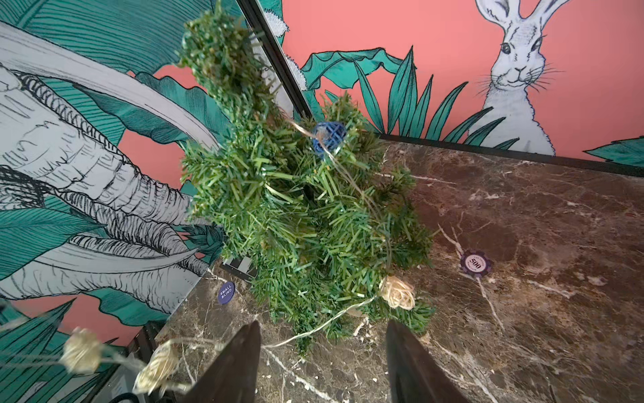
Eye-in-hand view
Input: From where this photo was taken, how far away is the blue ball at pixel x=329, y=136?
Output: 17.4 centimeters from the camera.
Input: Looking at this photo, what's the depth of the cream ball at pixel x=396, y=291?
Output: I'd say 18.9 centimeters.
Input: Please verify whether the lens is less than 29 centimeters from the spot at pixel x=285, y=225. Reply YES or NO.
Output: YES
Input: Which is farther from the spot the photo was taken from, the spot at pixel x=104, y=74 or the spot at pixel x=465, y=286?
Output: The spot at pixel x=104, y=74, it's more distant.
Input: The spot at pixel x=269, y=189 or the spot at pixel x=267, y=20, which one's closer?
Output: The spot at pixel x=269, y=189 sits closer.
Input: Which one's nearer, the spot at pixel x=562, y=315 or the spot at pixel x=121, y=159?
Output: That would be the spot at pixel x=562, y=315.
